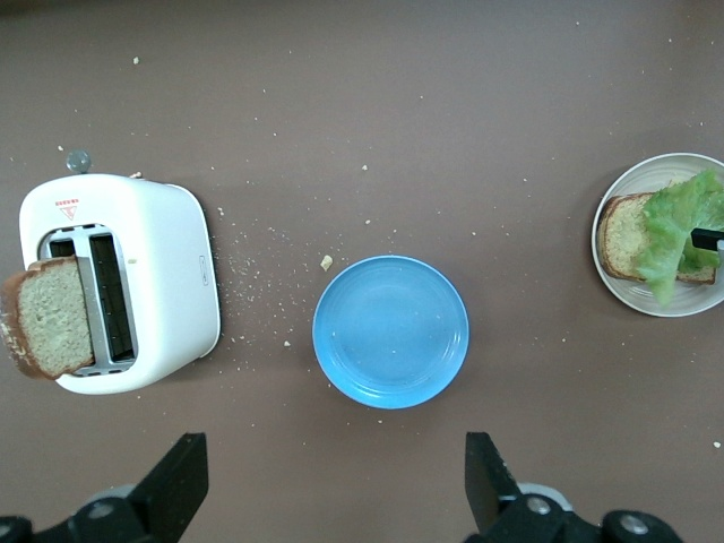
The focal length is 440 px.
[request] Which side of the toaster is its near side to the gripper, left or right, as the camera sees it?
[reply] right
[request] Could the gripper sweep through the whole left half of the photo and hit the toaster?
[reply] yes
